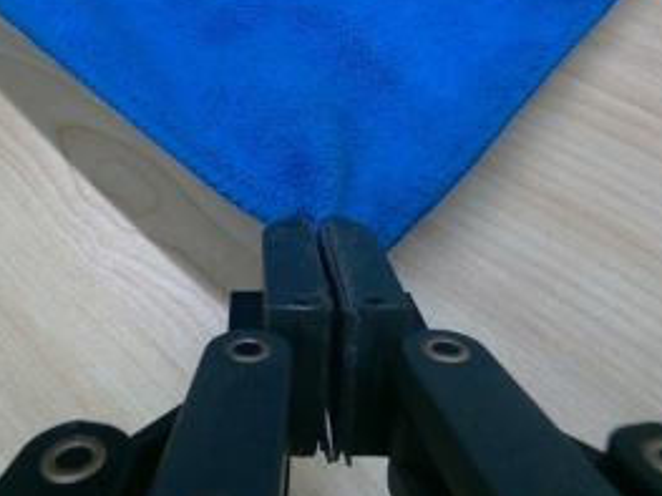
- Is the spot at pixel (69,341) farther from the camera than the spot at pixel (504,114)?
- No
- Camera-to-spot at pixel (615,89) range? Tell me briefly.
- Somewhere near 17.9 centimetres.
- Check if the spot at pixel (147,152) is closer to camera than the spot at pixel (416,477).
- No
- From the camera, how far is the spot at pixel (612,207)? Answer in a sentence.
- It's about 16.1 centimetres away.
